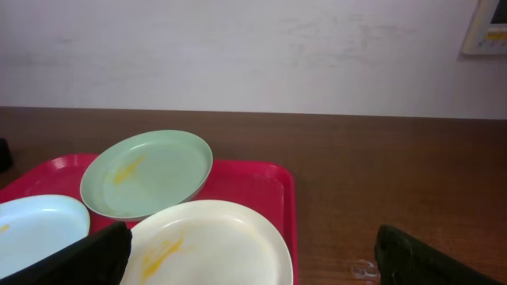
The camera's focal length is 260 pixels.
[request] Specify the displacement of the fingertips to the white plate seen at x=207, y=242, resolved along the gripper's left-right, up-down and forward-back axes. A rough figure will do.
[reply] Left: 2 inches / down: 6 inches / forward: 6 inches.
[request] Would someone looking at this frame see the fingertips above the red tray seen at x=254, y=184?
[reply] No.
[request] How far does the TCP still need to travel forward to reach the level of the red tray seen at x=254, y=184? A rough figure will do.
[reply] 10 inches.
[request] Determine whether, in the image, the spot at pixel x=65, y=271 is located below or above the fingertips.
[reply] Below.
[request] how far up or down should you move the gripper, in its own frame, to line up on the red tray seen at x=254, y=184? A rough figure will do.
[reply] Down: 6 inches.
